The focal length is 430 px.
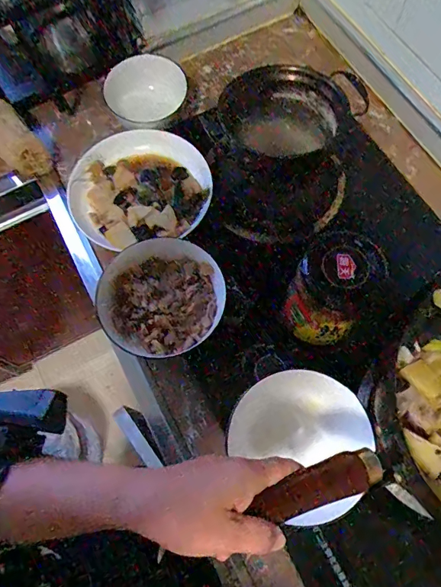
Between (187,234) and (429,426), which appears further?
(187,234)

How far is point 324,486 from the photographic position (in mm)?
331

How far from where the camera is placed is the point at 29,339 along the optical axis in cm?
90.2

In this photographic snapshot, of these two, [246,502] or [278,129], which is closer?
[246,502]

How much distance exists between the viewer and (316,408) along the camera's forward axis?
48.9cm

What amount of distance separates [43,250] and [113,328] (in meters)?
0.408

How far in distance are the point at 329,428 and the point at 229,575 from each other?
0.195 m

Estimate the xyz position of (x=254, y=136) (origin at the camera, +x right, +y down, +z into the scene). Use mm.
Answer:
(47, -218, 597)

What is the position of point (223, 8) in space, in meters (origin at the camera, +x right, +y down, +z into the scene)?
(0.006, -0.489, 0.736)

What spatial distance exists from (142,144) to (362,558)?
63.0 centimetres

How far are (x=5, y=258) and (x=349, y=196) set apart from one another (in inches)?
23.77

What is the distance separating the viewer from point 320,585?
47.6 centimetres

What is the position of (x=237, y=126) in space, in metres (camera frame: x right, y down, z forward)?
(0.024, -0.234, 0.601)

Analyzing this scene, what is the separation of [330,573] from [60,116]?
0.799 metres

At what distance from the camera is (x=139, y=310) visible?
0.522 meters

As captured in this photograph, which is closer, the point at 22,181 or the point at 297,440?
the point at 297,440

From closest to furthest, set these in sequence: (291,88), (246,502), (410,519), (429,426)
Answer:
(246,502)
(429,426)
(410,519)
(291,88)

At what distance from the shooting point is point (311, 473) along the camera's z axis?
1.095ft

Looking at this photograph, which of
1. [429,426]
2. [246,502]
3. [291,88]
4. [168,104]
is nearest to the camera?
[246,502]

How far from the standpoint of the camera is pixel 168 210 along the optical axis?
0.596 metres

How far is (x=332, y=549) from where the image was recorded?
1.590 ft

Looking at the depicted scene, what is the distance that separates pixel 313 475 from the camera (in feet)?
1.095

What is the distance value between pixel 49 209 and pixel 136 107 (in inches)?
9.97
